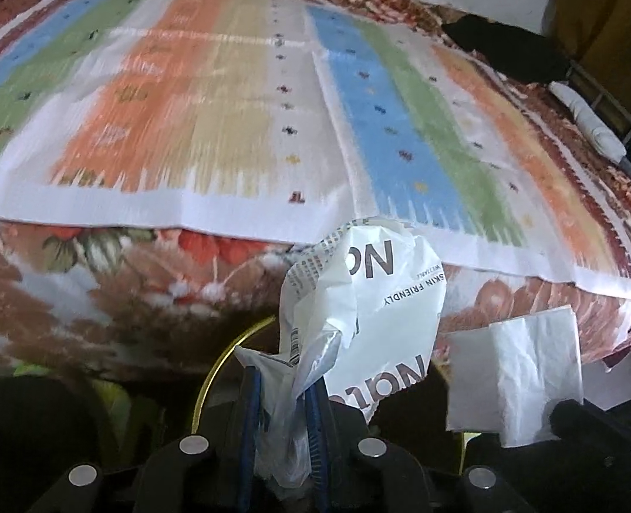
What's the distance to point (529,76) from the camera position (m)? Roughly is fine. 1.04
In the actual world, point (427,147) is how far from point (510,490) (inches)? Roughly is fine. 18
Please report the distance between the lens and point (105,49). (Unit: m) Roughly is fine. 0.43
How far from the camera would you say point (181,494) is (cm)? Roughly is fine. 6
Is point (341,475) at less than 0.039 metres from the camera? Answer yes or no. no
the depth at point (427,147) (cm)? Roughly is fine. 47
